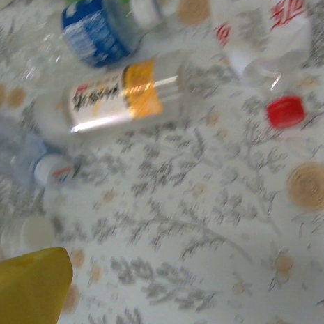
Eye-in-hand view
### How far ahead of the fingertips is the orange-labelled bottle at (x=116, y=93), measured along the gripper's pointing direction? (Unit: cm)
15.8cm or so.

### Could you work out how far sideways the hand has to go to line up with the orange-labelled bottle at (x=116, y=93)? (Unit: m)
Close to 0.072m left.

